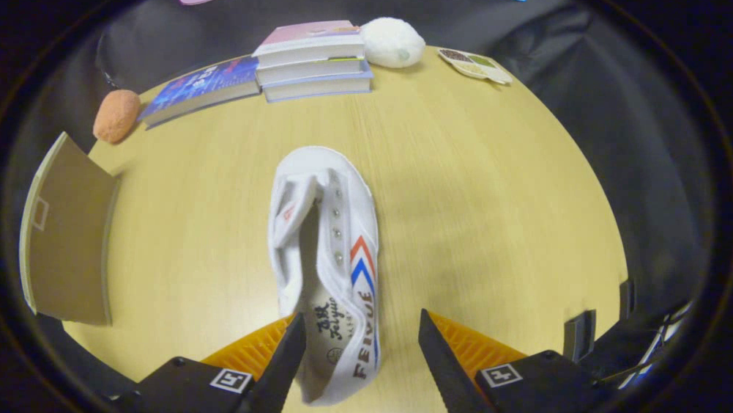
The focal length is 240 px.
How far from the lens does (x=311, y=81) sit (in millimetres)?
311

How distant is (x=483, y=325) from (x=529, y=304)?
2.54 inches

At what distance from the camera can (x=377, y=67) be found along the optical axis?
0.399 m

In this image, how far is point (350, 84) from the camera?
0.332 m

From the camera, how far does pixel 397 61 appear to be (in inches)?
14.49

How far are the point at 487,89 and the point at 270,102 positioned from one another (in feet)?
1.340

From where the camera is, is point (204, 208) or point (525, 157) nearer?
point (204, 208)

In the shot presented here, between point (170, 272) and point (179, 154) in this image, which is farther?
point (179, 154)

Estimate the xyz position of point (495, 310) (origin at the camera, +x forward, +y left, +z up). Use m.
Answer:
(0.195, -0.131, -0.116)

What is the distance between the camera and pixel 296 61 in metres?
0.284

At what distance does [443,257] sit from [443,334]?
12.2 cm

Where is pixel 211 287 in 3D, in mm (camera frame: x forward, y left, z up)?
(189, 154, -88)

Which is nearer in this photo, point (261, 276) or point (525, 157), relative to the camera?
point (261, 276)

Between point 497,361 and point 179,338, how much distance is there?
27.8cm

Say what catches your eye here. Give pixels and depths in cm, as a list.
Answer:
- desk [490, 198]: 26.0 cm

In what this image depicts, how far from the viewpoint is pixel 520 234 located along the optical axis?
23.8 centimetres

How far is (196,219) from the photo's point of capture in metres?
0.224

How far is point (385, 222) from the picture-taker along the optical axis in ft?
0.775
